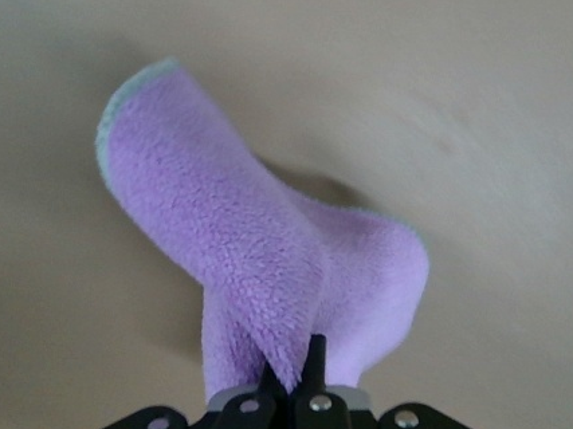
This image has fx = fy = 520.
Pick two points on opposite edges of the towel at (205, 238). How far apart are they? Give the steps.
True size: about 12.7 cm
Opposite edges: (99, 163), (376, 361)
Apparent size = sqrt((376 - 99)^2 + (361 - 163)^2) = 340 px
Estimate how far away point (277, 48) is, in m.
0.30
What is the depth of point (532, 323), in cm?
33.0
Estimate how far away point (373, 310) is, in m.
0.20
